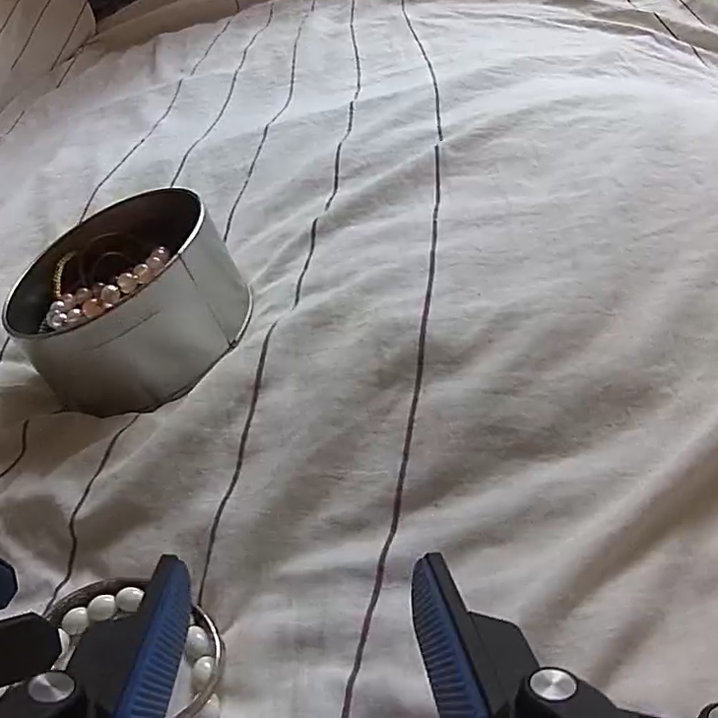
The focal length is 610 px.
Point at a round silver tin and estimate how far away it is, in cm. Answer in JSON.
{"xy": [137, 357], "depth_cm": 21.5}
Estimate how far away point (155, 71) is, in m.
0.569
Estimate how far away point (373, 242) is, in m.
0.236
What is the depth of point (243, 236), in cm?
28.2
